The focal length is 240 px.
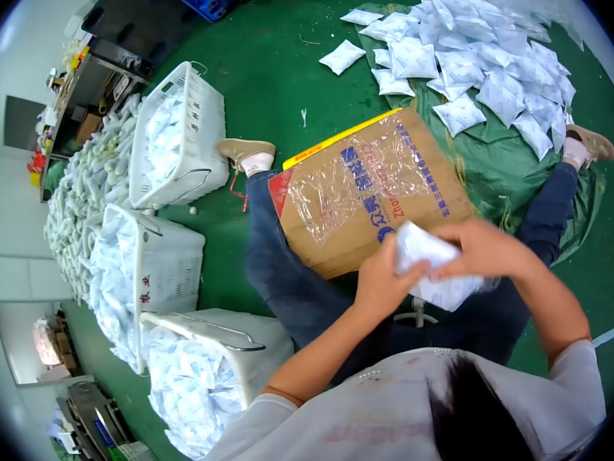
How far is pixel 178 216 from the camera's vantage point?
43.02 inches

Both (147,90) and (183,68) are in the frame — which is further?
(147,90)

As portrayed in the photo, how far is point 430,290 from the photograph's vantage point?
0.303 meters

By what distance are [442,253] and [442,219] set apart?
0.660ft

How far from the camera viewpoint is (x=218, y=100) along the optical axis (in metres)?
0.946

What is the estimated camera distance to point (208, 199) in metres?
1.017

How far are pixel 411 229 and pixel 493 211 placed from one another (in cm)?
50.8

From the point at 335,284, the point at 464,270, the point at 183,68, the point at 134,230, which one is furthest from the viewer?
the point at 183,68

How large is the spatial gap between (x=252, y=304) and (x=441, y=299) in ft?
2.263

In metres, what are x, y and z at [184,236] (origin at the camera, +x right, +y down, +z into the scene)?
(-0.494, 0.025, 0.866)

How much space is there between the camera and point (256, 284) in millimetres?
544

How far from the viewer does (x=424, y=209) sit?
0.461 m

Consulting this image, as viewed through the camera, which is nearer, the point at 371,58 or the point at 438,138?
the point at 438,138

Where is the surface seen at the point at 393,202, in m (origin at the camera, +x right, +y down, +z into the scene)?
(0.190, -0.062, 0.490)

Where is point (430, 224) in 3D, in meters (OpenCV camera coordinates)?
(0.262, -0.013, 0.453)

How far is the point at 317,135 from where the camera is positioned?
793 millimetres

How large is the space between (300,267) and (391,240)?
0.255 meters

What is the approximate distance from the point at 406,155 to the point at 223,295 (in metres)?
0.824

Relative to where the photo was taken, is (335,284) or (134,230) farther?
(134,230)

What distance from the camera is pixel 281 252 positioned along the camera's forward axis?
0.551m

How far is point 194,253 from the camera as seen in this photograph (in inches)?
36.37

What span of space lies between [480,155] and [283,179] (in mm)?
613

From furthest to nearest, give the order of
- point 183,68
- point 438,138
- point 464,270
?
point 183,68 → point 438,138 → point 464,270
